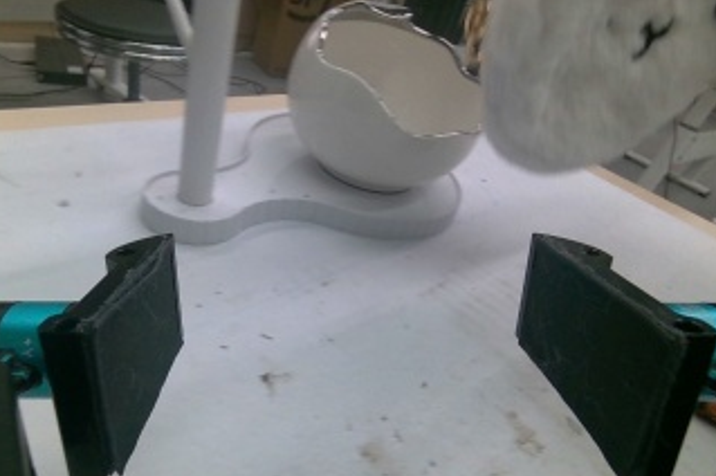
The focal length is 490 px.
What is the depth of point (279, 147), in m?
0.363
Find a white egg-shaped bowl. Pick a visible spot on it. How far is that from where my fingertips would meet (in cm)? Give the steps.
Where the fingertips would meet: pixel (351, 288), depth ~ 11.2 cm
White egg-shaped bowl: pixel (349, 75), depth ~ 27.5 cm
Forward = object depth - fingertip depth = 27.5 - 11.2 = 16.3 cm
Right of the fingertips ~ 1.4 cm
Down from the fingertips ~ -11.1 cm
Total distance = sqrt(forward**2 + right**2 + down**2) = sqrt(16.3**2 + 1.4**2 + (-11.1)**2) = 19.8 cm
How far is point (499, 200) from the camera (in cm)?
42.6
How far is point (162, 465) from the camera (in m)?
0.161
